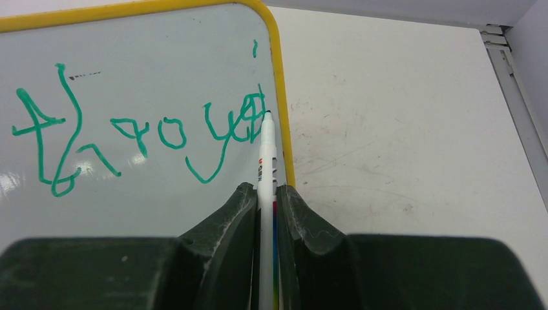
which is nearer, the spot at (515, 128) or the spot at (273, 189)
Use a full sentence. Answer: Of the spot at (515, 128) and the spot at (273, 189), the lower depth value goes to the spot at (273, 189).
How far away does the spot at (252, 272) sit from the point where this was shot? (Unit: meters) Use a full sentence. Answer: Relative to the camera, the spot at (252, 272) sits at a depth of 0.106 m.
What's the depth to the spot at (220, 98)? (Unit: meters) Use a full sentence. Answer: The spot at (220, 98) has a depth from the camera of 0.160 m.
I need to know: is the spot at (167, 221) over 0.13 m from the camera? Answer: yep
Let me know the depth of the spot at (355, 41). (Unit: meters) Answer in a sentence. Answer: The camera's distance to the spot at (355, 41) comes out to 0.490 m.
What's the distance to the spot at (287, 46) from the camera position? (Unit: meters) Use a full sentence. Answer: The range from the camera to the spot at (287, 46) is 0.480 m.
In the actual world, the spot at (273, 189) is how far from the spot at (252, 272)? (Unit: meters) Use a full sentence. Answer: The real-world distance between the spot at (273, 189) and the spot at (252, 272) is approximately 0.039 m.
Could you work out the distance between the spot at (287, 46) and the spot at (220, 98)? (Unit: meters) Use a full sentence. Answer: Going straight from the spot at (287, 46) to the spot at (220, 98) covers 0.359 m.
